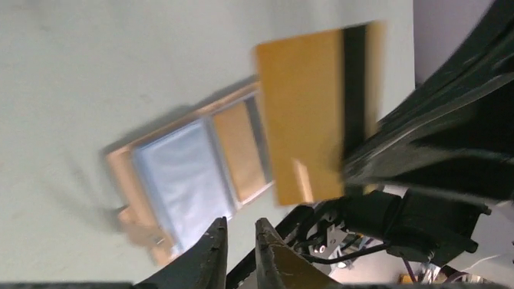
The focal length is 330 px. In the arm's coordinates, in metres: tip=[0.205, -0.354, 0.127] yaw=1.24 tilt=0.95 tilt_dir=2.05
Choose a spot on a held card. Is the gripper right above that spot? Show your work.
Held card: at (308, 115)
Spot straight below the gripper: (124, 183)
Error right in the image ≈ 0.026 m
Error up in the image ≈ 0.049 m
Image right, in the arm's axes = (cos(yaw), sin(yaw)) = (cos(1.24), sin(1.24)) = (0.325, 0.946)
Image up, in the arm's axes = (-sin(yaw), cos(yaw)) = (-0.946, 0.325)
Move = error right · image right + error up · image up = 0.026 · (0.325, 0.946) + 0.049 · (-0.946, 0.325) = (-0.038, 0.041) m
New position = tip + move = (0.205, -0.354) + (-0.038, 0.041) = (0.167, -0.313) m
Distance to move = √((-0.038)² + 0.041²) = 0.056 m
Lined up (within 0.02 m)? 0.056 ≥ 0.02, so no
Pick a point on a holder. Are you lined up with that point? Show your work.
Holder: at (186, 185)
Spot straight below the gripper: (124, 183)
Error right in the image ≈ 0.051 m
Error up in the image ≈ -0.010 m
Image right, in the arm's axes = (cos(yaw), sin(yaw)) = (cos(1.24), sin(1.24)) = (0.325, 0.946)
Image up, in the arm's axes = (-sin(yaw), cos(yaw)) = (-0.946, 0.325)
Move = error right · image right + error up · image up = 0.051 · (0.325, 0.946) + (-0.010) · (-0.946, 0.325) = (0.026, 0.045) m
New position = tip + move = (0.205, -0.354) + (0.026, 0.045) = (0.231, -0.309) m
Distance to move = √(0.026² + 0.045²) = 0.052 m
Lined up (within 0.02 m)? 0.052 ≥ 0.02, so no
